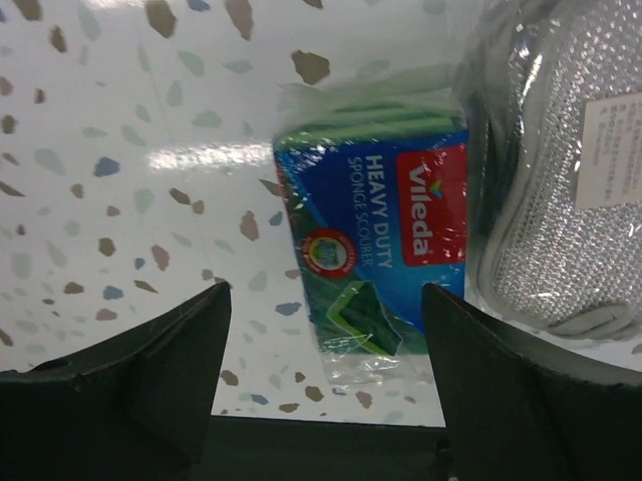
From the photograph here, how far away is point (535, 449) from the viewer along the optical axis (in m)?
0.07

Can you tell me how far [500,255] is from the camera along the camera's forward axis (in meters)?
0.17

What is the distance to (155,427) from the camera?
0.09m

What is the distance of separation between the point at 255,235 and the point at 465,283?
0.13 m

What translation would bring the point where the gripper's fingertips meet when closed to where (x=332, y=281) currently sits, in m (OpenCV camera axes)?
(0.003, -0.002, 0.029)

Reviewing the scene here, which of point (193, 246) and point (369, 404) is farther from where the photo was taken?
point (369, 404)

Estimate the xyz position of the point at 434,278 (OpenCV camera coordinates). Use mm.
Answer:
(46, 14, 172)

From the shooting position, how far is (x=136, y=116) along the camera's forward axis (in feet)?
0.72

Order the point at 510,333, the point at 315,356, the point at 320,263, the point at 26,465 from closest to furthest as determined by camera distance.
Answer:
1. the point at 26,465
2. the point at 510,333
3. the point at 320,263
4. the point at 315,356

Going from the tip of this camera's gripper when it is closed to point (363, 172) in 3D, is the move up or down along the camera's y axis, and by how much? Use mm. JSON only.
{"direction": "up", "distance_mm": 46}

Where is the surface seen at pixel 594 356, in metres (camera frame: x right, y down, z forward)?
(0.177, 0.073, 0.260)

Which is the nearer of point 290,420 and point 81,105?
point 81,105

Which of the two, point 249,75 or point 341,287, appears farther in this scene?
point 249,75

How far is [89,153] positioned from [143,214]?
47 mm

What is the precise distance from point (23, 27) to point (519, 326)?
298 millimetres

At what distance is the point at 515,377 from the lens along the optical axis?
0.07 m

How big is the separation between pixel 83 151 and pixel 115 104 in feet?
0.13

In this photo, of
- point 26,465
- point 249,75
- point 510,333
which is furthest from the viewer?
point 249,75

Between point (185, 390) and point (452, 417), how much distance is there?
7.5cm

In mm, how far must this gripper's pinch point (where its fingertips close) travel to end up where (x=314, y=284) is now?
33

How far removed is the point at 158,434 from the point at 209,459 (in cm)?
35.0

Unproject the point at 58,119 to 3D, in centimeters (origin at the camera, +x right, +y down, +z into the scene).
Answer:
(-15.7, -7.4, 22.7)

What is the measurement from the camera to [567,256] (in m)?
0.16

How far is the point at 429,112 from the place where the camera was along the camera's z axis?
148mm

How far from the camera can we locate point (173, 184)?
0.783 ft

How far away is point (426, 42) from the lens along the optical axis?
0.595ft

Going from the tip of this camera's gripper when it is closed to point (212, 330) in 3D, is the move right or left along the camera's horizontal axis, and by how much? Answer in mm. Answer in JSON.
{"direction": "left", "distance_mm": 36}
